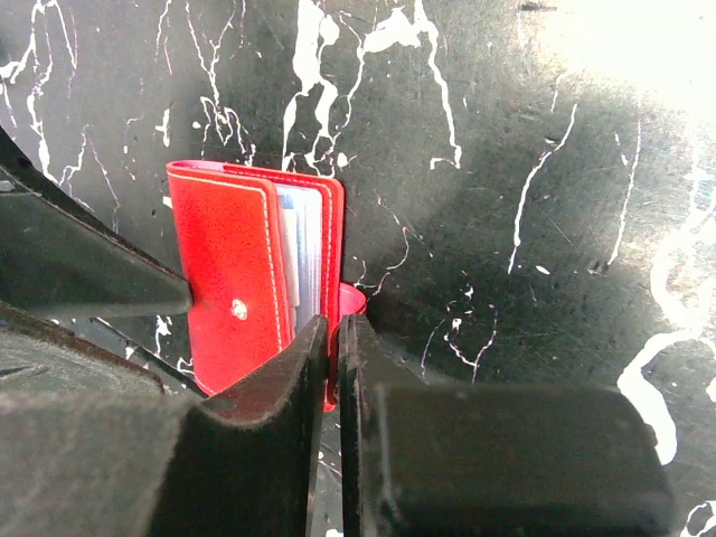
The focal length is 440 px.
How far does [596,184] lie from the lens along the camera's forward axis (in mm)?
127

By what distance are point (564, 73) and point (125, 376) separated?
0.16 metres

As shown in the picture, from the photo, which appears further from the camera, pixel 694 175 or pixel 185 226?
pixel 185 226

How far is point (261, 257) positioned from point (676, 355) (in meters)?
0.14

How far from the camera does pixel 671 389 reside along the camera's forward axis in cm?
13.4

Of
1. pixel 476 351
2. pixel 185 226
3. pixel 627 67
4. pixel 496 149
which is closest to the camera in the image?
pixel 627 67

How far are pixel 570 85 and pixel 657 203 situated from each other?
0.134 feet

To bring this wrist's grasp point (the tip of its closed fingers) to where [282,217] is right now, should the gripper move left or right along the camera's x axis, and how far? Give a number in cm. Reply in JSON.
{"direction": "left", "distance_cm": 1.9}

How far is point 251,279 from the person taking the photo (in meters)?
0.17

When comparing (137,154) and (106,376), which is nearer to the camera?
(106,376)

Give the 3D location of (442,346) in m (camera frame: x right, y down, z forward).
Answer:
(0.032, 0.028, 0.166)

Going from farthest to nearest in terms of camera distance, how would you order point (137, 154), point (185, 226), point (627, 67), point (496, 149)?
point (137, 154), point (185, 226), point (496, 149), point (627, 67)

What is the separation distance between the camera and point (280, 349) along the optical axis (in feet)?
0.56

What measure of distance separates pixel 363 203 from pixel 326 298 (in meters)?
0.04

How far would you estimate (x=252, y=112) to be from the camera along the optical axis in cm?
17.3

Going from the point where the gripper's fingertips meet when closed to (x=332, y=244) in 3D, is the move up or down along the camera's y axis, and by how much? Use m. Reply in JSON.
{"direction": "up", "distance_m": 0.027}

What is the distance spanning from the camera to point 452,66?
0.14 m

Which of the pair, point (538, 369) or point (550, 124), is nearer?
point (550, 124)

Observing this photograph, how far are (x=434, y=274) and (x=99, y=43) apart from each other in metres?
0.18

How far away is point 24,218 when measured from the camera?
0.16m

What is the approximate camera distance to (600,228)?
0.13 m

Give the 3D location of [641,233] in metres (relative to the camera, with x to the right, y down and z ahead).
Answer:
(0.081, -0.011, 0.125)

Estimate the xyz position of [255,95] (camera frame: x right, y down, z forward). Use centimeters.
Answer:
(-4.0, -6.9, 17.0)

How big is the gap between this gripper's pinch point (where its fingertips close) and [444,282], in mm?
42

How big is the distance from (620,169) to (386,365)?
0.09 meters

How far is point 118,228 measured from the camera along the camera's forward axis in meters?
0.23

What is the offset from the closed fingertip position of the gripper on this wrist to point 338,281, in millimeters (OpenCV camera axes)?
(0, -13, 25)
